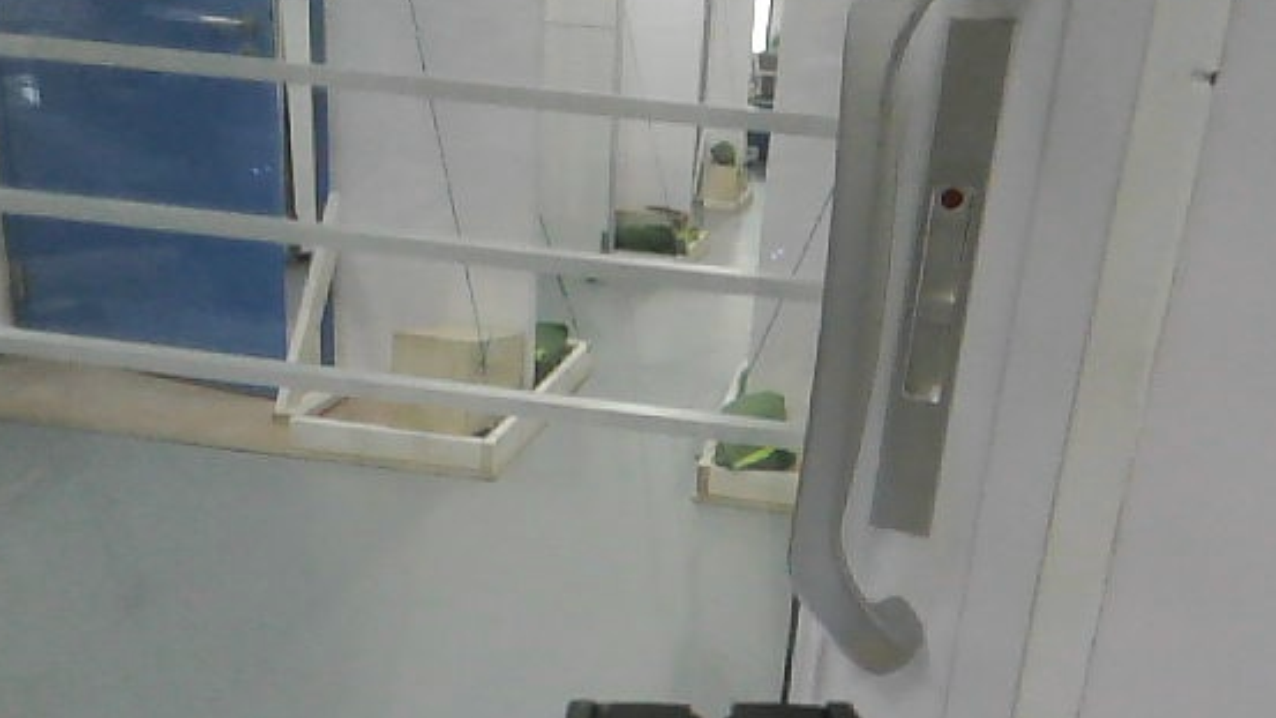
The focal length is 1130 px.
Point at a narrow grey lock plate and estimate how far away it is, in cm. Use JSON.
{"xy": [965, 139], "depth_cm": 46.4}
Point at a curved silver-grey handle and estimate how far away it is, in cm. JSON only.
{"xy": [877, 633], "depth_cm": 50.5}
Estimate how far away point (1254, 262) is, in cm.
48.1
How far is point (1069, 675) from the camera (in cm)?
55.0
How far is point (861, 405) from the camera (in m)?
0.464
